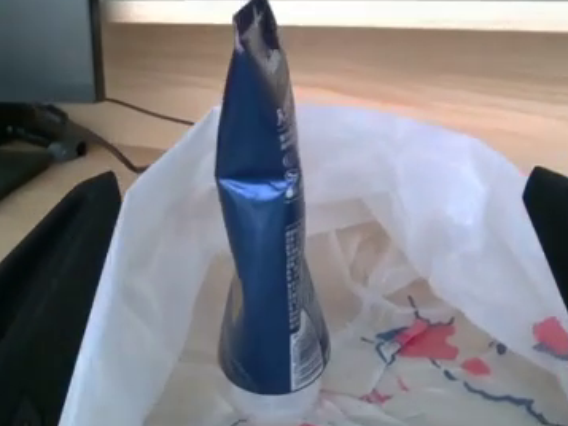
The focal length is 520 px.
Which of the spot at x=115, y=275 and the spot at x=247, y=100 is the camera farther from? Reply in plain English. Looking at the spot at x=115, y=275 and the spot at x=247, y=100, the one further back is the spot at x=115, y=275.
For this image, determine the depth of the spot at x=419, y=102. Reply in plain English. The camera is separated from the spot at x=419, y=102 by 50.9 cm.
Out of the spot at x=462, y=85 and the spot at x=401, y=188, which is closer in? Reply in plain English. Of the spot at x=401, y=188 and the spot at x=462, y=85, the one nearer the lens is the spot at x=401, y=188.
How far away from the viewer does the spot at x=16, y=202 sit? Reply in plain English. The spot at x=16, y=202 is at a depth of 54.4 cm.
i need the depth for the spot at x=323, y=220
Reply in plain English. The estimated depth of the spot at x=323, y=220 from the camera is 35.2 cm.
